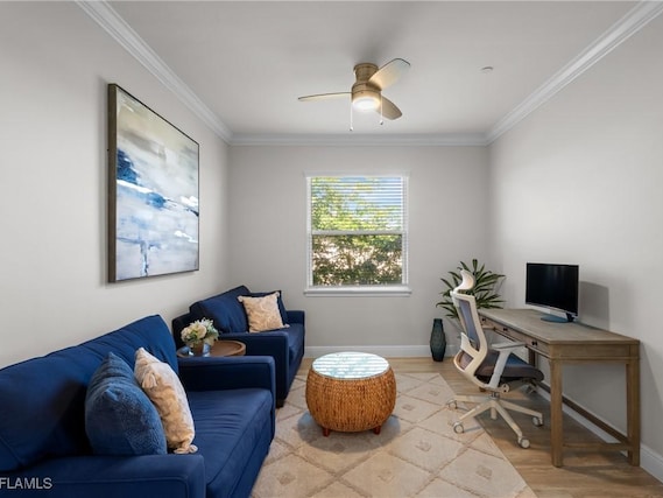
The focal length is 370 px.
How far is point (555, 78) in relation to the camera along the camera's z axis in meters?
2.91

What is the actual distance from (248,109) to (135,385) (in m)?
2.89

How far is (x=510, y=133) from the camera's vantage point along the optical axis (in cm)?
386

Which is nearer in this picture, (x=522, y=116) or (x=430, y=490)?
(x=430, y=490)

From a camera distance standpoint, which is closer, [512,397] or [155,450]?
[155,450]

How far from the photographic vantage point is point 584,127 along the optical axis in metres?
2.66

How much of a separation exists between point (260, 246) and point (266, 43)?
8.23 feet

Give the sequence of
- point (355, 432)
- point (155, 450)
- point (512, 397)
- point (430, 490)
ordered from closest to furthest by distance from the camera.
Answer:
1. point (155, 450)
2. point (430, 490)
3. point (355, 432)
4. point (512, 397)

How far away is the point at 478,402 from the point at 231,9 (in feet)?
11.1

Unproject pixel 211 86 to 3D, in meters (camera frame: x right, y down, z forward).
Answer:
(-1.02, -1.38, 3.18)

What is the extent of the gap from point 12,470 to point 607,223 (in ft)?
10.7

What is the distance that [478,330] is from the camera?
2609 millimetres

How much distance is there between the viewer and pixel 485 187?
14.8 feet

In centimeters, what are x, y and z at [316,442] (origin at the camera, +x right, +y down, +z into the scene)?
(-10, 132, 252)

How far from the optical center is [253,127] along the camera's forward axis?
13.9ft

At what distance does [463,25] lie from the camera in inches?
89.0

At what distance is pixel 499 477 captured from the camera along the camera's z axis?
6.95 feet

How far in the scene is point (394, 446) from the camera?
8.08 feet

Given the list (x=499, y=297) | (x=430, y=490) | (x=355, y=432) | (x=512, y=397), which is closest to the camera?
(x=430, y=490)

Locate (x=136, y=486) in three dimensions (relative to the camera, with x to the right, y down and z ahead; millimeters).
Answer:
(-625, 766, 1216)

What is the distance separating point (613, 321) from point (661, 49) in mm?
1650

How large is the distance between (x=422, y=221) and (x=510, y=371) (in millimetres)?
2321

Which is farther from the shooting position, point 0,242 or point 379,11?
point 379,11
